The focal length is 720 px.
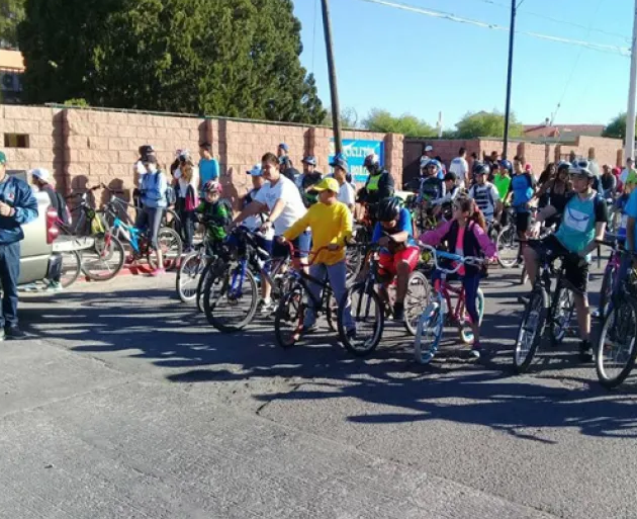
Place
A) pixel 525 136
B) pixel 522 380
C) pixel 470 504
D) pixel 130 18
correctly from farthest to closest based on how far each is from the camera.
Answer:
pixel 525 136 > pixel 130 18 > pixel 522 380 > pixel 470 504

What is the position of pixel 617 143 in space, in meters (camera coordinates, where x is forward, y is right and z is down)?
(40.99, 17.14, -6.67)

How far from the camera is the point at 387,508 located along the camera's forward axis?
4089 mm

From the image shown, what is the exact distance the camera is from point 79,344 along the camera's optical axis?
763 centimetres

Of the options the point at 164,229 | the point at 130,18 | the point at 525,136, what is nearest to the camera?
the point at 164,229

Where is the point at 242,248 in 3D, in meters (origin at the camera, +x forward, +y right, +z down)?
(8.40, -0.89, -0.13)

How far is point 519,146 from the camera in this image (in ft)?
93.1

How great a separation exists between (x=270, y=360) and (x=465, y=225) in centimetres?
235

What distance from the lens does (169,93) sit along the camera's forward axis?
88.0ft

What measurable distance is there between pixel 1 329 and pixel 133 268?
4353mm

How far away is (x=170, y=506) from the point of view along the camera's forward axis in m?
4.10

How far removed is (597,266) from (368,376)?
890cm

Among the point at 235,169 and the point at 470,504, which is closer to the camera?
the point at 470,504

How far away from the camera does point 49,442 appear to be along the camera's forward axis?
16.5ft

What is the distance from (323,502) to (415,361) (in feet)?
10.2

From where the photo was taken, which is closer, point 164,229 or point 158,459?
point 158,459

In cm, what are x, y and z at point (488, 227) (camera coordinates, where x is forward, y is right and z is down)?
(1286, 306, -58)

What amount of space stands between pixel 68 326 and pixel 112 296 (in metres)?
1.78

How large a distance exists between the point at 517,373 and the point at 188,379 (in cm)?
304

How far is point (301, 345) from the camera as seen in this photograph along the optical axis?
7.64 m

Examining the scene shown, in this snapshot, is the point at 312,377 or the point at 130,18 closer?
the point at 312,377

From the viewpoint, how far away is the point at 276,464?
466 cm

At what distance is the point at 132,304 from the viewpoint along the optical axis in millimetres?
9714
